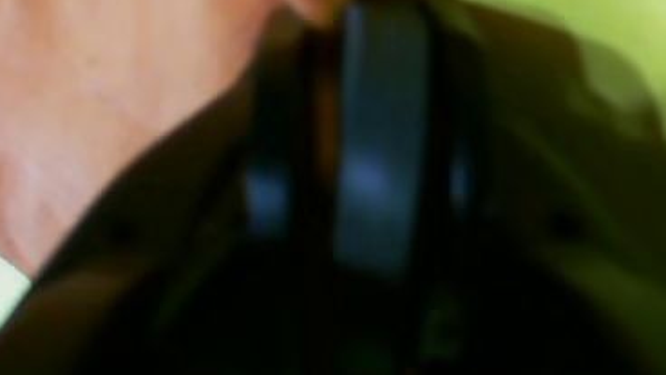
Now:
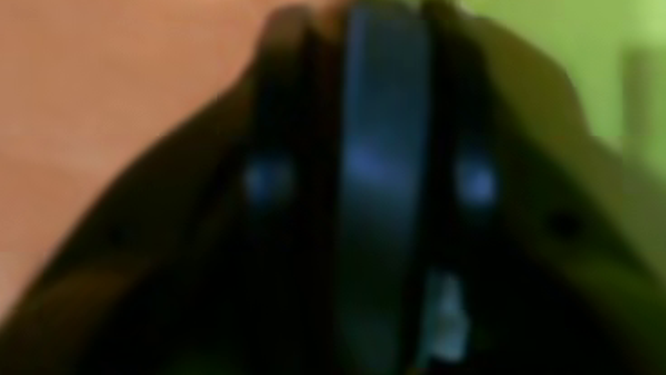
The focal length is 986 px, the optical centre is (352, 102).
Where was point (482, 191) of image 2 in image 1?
on the gripper
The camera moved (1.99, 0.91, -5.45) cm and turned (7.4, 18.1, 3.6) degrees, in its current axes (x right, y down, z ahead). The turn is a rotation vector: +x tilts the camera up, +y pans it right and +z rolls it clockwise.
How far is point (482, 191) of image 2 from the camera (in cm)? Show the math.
Same point in image 1: it moves with the camera, so can't triangulate
Depth by eye ≈ 8.8 cm
